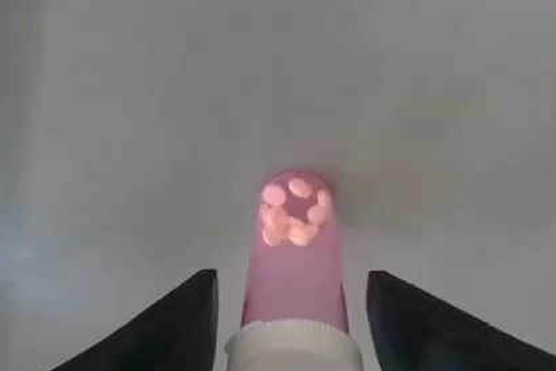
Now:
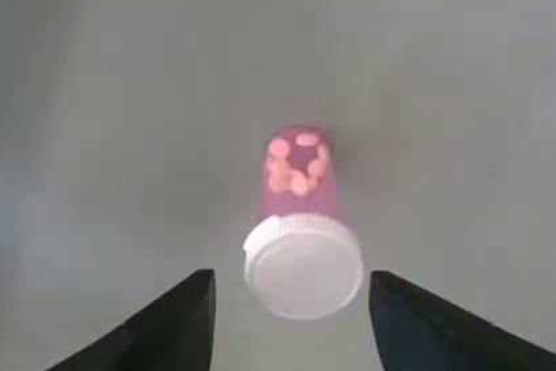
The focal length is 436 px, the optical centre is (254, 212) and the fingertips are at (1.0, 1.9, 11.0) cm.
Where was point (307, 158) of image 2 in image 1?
[306, 205]
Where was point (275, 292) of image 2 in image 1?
out of view
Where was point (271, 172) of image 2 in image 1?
[265, 222]
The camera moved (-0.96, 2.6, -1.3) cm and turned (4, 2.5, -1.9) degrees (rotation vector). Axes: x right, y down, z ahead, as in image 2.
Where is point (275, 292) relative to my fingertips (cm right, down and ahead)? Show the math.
In image 1: out of view, so can't triangulate
Depth ≈ 9.9 cm
Right of the camera = (x − centre x) × depth / focal length = (275 − 254) × 9.9 / 436 = 0.5 cm
Down from the camera = (y − centre y) × depth / focal length = (292 − 212) × 9.9 / 436 = 1.8 cm
Offset = (right, down, depth) − fingertips = (0.5, 1.8, 9.9) − (1.0, 1.9, 11.0) = (-0.5, -0.1, -1.1) cm
Would the fingertips close on that exact spot? yes
